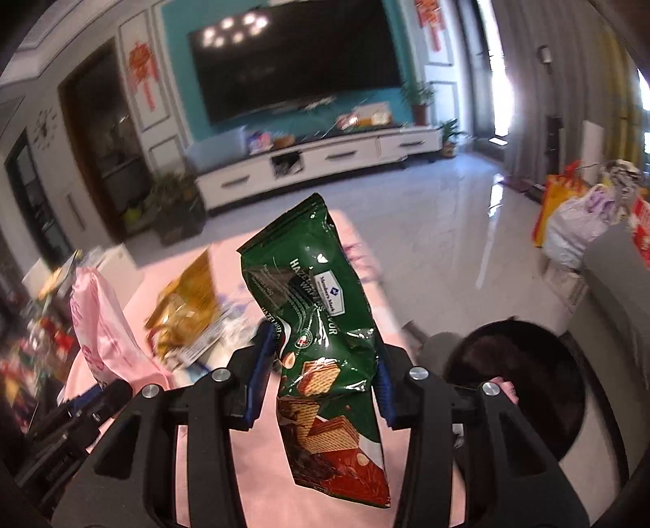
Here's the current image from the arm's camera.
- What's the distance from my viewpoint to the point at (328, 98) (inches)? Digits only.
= 70
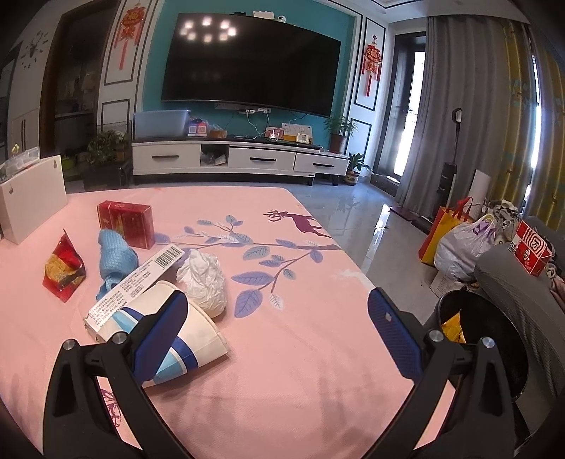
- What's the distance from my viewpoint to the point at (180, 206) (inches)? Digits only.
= 15
